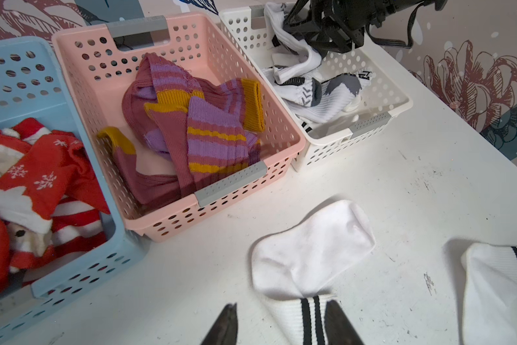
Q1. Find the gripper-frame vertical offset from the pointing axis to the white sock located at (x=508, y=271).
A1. Down 16.4 cm.

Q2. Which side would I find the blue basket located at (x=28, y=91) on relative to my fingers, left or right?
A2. Left.

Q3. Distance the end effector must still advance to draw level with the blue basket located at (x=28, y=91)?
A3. About 25.6 cm.

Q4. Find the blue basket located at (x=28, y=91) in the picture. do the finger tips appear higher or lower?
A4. Lower.

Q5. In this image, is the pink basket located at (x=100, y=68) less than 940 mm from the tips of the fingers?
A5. Yep.

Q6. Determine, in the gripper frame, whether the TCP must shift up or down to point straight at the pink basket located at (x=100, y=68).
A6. Up.

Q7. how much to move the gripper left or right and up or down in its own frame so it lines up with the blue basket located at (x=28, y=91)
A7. Left 33.7 cm and up 6.0 cm.

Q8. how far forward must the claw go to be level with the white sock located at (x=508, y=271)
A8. About 17.4 cm.

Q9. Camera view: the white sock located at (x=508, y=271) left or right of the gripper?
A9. Right.

